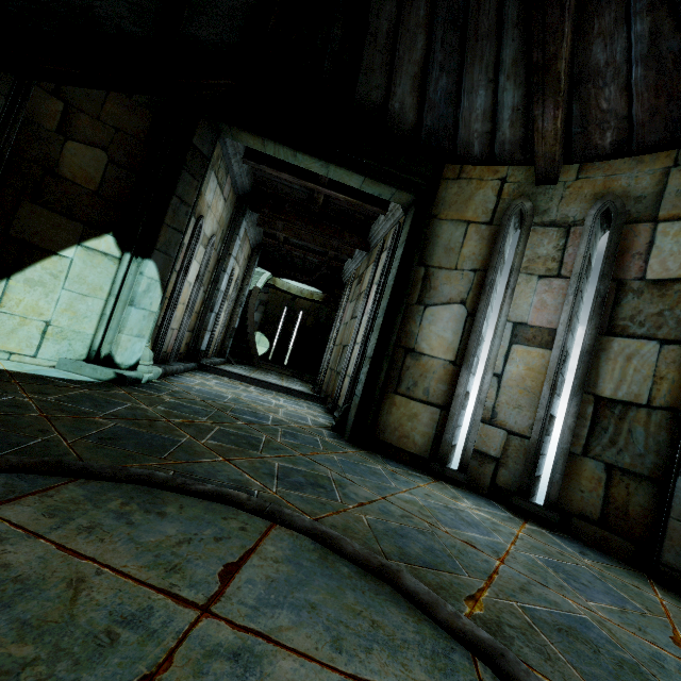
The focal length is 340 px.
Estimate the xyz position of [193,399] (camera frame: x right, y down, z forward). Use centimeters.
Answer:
(-192, 77, 445)

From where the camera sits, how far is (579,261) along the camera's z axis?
12.7ft

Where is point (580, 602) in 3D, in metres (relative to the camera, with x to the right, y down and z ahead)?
(1.46, 1.60, 2.07)

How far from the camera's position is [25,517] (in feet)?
4.55

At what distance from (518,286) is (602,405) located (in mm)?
1590

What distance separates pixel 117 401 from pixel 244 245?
7137 mm

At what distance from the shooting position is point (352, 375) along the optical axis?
19.8 ft

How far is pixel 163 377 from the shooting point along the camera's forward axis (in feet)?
17.6

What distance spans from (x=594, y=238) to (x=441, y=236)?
1.75 m

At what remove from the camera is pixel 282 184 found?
7.43 metres

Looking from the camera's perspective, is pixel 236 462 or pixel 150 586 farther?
pixel 236 462

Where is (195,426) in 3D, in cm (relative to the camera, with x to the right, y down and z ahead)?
(-142, 84, 332)

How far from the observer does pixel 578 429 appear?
140 inches

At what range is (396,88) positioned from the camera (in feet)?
12.7

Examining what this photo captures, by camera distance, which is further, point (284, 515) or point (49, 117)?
point (49, 117)

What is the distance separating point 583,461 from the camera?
345cm

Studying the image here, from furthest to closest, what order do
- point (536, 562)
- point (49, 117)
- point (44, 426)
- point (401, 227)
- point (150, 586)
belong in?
point (401, 227) > point (49, 117) > point (536, 562) > point (44, 426) > point (150, 586)

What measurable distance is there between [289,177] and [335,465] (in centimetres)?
534

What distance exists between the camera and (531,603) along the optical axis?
6.21 feet

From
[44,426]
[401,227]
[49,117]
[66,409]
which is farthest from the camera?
[401,227]

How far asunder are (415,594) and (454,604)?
23 centimetres

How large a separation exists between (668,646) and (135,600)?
8.95ft

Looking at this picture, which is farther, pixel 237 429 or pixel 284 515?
pixel 237 429
